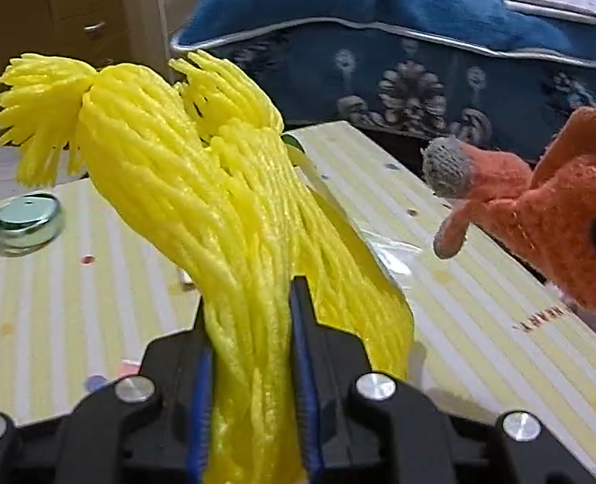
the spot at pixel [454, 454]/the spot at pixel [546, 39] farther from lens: the spot at pixel [546, 39]
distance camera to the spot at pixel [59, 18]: 44.9 in
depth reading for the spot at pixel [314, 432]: 3.0 in
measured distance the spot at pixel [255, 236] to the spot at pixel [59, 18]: 54.6 in
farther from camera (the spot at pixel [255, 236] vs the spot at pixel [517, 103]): the spot at pixel [517, 103]
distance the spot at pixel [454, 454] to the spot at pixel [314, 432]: 1.0 in
